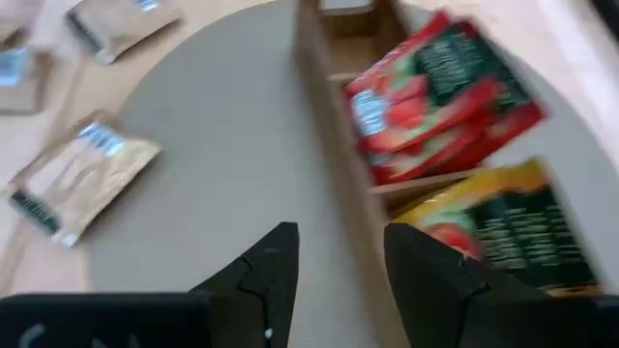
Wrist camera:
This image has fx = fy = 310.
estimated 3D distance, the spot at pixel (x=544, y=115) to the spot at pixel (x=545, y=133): 14.5 centimetres
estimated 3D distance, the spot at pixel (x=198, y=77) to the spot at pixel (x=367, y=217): 17.1 centimetres
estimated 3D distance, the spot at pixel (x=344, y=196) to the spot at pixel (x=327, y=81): 7.5 centimetres
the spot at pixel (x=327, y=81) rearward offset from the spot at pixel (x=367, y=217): 2.7 centimetres
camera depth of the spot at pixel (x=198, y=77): 24.2 centimetres
